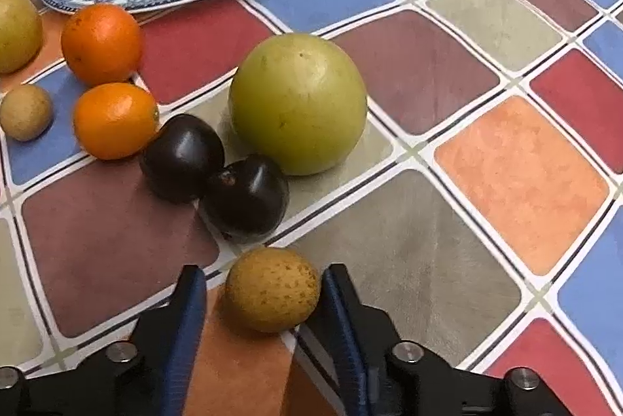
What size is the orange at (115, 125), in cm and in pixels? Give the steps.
Physical size ≈ 2.9 cm
Endpoints: (112, 82), (119, 158)
Apparent size = √((119 − 112)² + (158 − 82)²) = 76 px
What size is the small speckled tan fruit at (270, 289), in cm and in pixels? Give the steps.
Physical size ≈ 2.6 cm
Endpoints: (225, 286), (319, 294)
Apparent size = √((319 − 225)² + (294 − 286)²) = 94 px
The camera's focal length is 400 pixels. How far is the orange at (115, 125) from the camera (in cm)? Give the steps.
Distance = focal length × physical size / apparent size = 400 × 2.9 / 76 = 15.3 cm
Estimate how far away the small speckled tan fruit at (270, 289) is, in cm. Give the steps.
Distance = focal length × physical size / apparent size = 400 × 2.6 / 94 = 11.1 cm
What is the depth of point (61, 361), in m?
0.12
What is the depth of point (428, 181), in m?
0.14
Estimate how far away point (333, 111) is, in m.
0.12
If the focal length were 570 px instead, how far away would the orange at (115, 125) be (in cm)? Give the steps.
Distance = focal length × physical size / apparent size = 570 × 2.9 / 76 = 21.8 cm
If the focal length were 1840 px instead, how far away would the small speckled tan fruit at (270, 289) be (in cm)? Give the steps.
Distance = focal length × physical size / apparent size = 1840 × 2.6 / 94 = 50.9 cm
